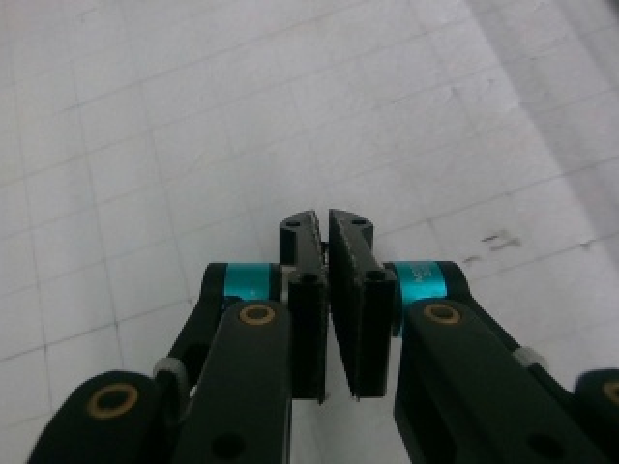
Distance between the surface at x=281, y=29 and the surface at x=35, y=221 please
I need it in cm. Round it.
10
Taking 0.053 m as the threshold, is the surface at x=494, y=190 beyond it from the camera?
yes
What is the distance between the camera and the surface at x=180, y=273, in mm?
123
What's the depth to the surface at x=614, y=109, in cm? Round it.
13
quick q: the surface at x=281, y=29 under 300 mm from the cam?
yes
